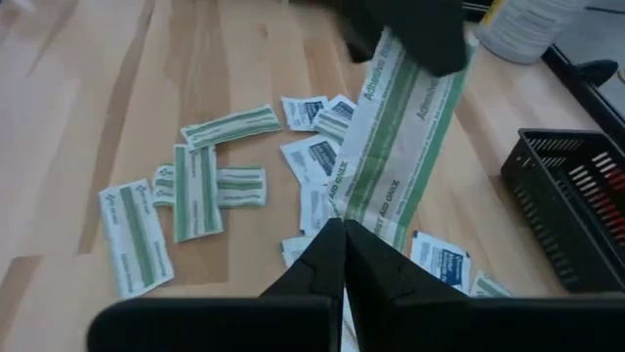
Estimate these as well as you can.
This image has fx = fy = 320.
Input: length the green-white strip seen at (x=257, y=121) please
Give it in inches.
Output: Roughly 3.4 inches at its longest.
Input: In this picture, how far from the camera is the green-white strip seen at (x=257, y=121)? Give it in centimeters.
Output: About 30.6 centimeters.
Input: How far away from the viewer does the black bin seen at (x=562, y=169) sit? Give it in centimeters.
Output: It's 34.7 centimeters away.
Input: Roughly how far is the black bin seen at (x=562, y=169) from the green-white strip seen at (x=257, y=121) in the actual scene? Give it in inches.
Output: Best guess: 13.2 inches.
